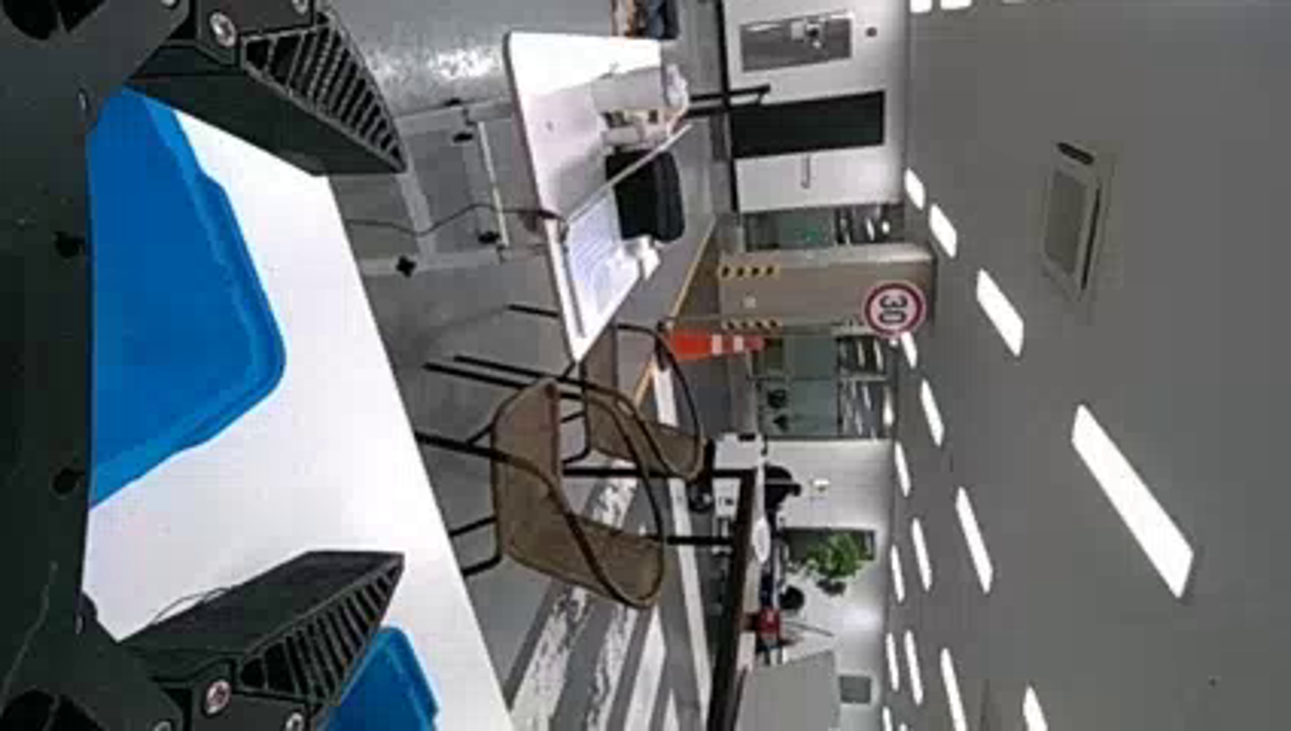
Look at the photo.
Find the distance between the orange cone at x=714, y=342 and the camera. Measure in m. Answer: 5.156
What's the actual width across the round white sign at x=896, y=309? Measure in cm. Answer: 46.8
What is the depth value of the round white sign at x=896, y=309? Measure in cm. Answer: 498.4
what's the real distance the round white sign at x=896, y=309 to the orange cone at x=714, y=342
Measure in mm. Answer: 1402
